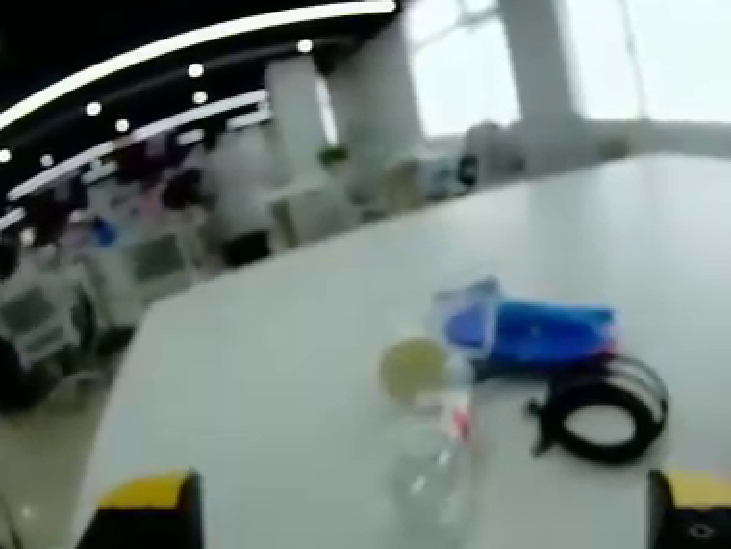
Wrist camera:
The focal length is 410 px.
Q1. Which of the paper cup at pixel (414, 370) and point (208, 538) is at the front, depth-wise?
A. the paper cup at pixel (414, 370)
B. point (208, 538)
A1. B

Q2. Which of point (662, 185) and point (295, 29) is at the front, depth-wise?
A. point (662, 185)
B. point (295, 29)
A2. A

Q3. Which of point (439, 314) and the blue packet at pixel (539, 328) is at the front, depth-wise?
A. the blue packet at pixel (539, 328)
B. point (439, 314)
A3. A

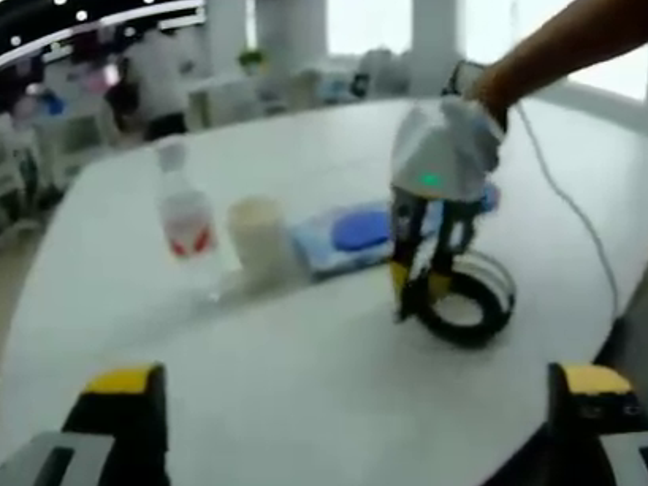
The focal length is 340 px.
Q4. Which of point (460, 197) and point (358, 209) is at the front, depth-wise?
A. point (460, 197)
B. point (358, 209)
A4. A

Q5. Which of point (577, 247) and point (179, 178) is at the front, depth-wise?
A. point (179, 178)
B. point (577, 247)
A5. A

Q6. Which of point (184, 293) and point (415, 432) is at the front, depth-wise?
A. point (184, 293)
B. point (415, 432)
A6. B

